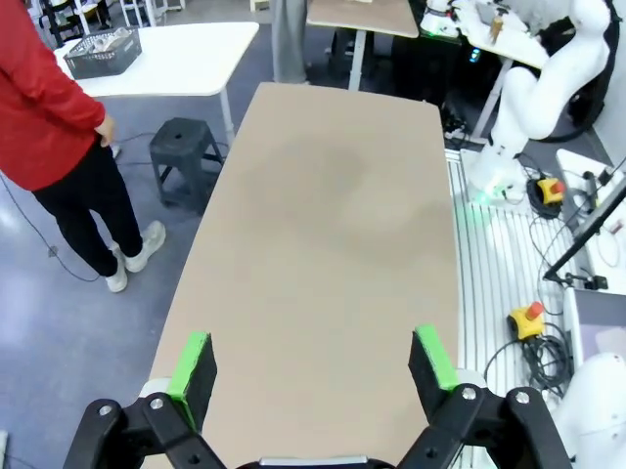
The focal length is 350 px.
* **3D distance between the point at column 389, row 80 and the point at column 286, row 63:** 3 feet.
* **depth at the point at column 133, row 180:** 7 feet.
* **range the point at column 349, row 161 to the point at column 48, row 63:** 3 feet.
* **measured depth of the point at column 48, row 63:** 2 feet.
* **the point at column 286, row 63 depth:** 7 feet.
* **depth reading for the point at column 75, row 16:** 9 feet.
